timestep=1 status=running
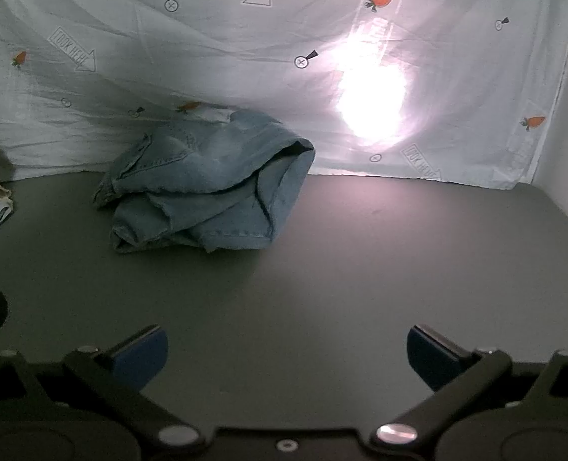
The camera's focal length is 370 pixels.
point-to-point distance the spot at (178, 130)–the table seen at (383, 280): 498 mm
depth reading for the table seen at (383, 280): 569 mm
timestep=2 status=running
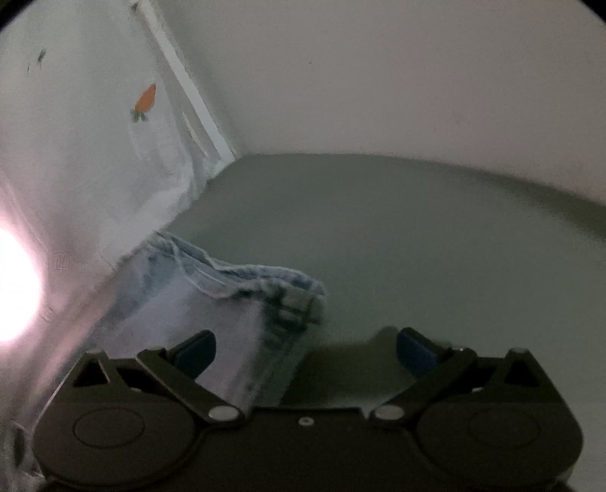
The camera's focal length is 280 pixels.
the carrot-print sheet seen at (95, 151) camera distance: 325 mm
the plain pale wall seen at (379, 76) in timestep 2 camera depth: 215 mm
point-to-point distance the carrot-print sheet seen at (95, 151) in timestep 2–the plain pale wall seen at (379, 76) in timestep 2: 419 mm
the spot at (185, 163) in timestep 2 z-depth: 429 mm
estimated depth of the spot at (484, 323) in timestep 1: 492 mm
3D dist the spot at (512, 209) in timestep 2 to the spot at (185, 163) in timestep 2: 467 mm
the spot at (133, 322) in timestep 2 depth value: 262 mm
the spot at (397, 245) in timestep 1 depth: 649 mm
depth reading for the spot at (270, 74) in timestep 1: 730 mm
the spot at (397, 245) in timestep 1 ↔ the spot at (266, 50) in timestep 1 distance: 466 mm
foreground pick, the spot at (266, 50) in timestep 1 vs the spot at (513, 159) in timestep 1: the spot at (266, 50) in timestep 1
